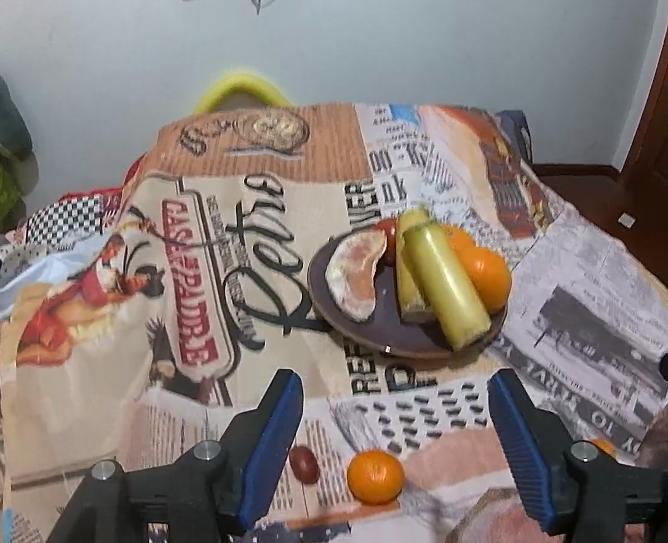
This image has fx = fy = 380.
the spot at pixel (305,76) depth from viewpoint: 124 centimeters.
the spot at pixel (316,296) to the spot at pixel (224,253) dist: 14 centimeters.
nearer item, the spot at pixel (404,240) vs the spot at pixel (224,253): The spot at pixel (404,240).
